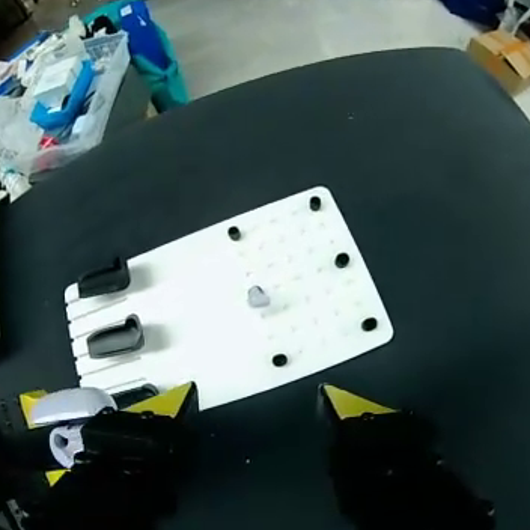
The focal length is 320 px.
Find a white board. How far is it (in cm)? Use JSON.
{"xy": [222, 342], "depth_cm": 26.9}
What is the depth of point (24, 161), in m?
0.494
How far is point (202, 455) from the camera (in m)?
0.247
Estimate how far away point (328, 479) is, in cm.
22.7
